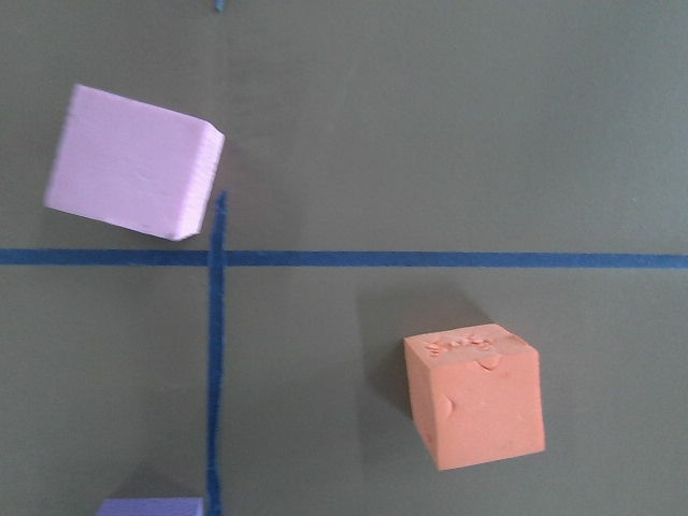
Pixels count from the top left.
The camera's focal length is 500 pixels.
Which one is closer to the lens, the orange block located at (475, 396) or the spot at (518, 49), in this image? Answer: the orange block located at (475, 396)
Which one is closer to the lens, the spot at (25, 334) or the pink-lilac block located at (134, 161), in this image? Answer: the pink-lilac block located at (134, 161)
Which one is closer to the lens, the spot at (112, 118) or the spot at (631, 391), in this image? Answer: the spot at (112, 118)
the depth at the spot at (404, 120)? No need to be exact. Answer: approximately 0.30 m
